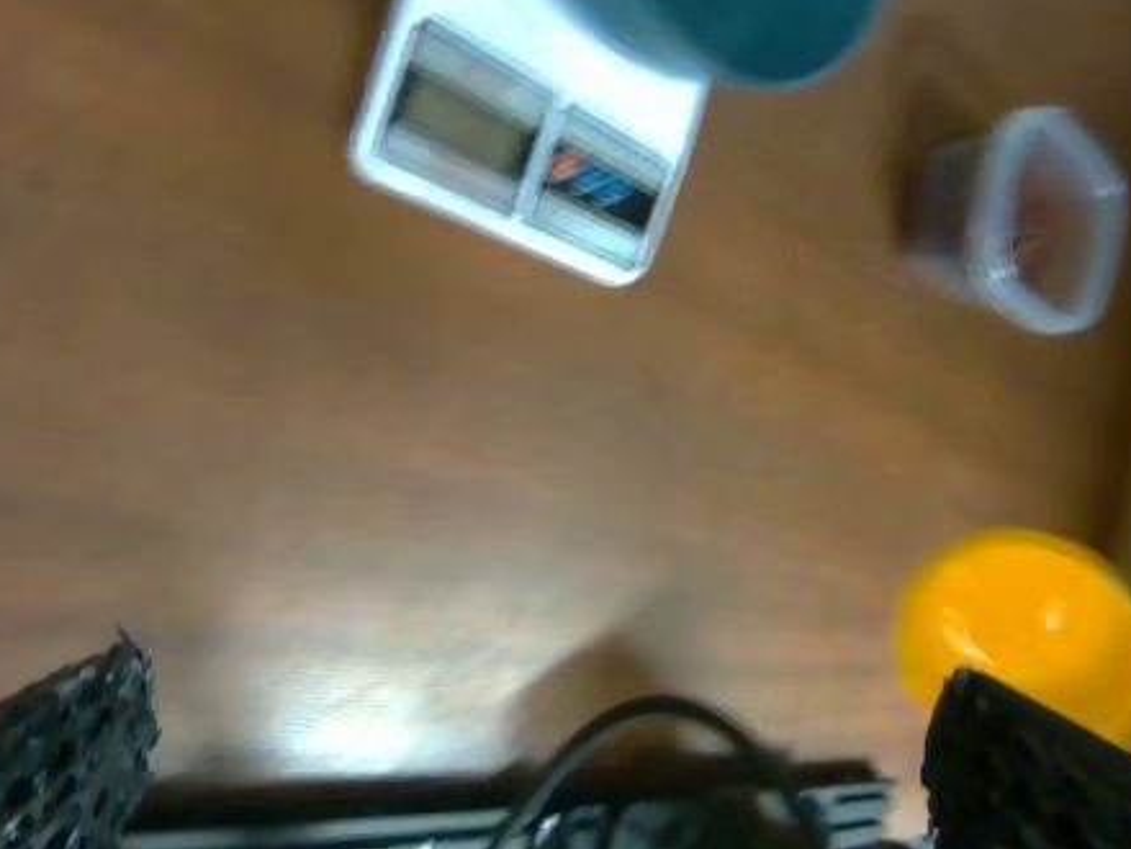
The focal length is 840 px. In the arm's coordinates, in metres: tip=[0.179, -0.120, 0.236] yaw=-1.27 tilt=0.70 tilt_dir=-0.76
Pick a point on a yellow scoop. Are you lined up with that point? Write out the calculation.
Yellow scoop: pixel (1024, 613)
Where the gripper would land, going straight down: (133, 426)
Offset right in the image ≈ 0.198 m
Offset up in the image ≈ -0.045 m
Image right, in the arm's axes = (cos(yaw), sin(yaw)) = (cos(-1.27), sin(-1.27)) = (0.296, -0.955)
Image up, in the arm's axes = (-sin(yaw), cos(yaw)) = (0.955, 0.296)
Move = offset right × image right + offset up × image up = 0.198 × (0.296, -0.955) + (-0.045) × (0.955, 0.296) = (0.016, -0.202) m
Goal = tip + move = (0.179, -0.120) + (0.016, -0.202) = (0.195, -0.322) m
Length of the move = √(0.016² + (-0.202)²) = 0.203 m
Lined up (within 0.02 m)? 0.203 ≥ 0.02, so no
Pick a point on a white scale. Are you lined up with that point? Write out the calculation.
White scale: pixel (528, 132)
Where the gripper would land, going straight down: (133, 426)
Offset right in the image ≈ 0.154 m
Offset up in the image ≈ 0.116 m
Image right, in the arm's axes = (cos(yaw), sin(yaw)) = (cos(-1.27), sin(-1.27)) = (0.296, -0.955)
Image up, in the arm's axes = (-sin(yaw), cos(yaw)) = (0.955, 0.296)
Move = offset right × image right + offset up × image up = 0.154 × (0.296, -0.955) + 0.116 × (0.955, 0.296) = (0.156, -0.113) m
Goal = tip + move = (0.179, -0.120) + (0.156, -0.113) = (0.335, -0.233) m
Length of the move = √(0.156² + (-0.113)²) = 0.193 m
Lined up (within 0.02 m)? 0.193 ≥ 0.02, so no
